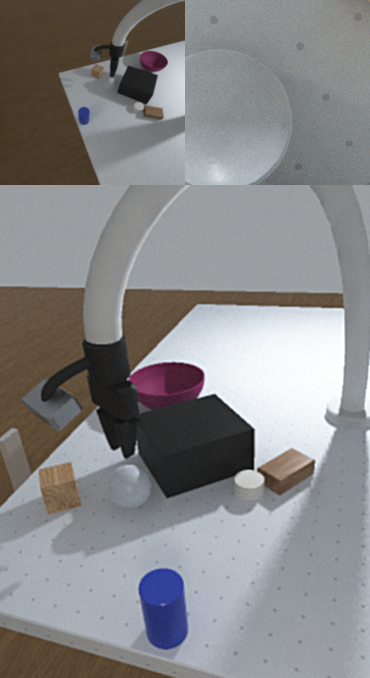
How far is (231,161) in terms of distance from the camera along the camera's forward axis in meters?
0.134

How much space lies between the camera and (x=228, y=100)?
0.133 m

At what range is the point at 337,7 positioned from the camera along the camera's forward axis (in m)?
0.177

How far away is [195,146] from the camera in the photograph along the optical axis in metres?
0.131

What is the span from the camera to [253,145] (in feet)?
0.444
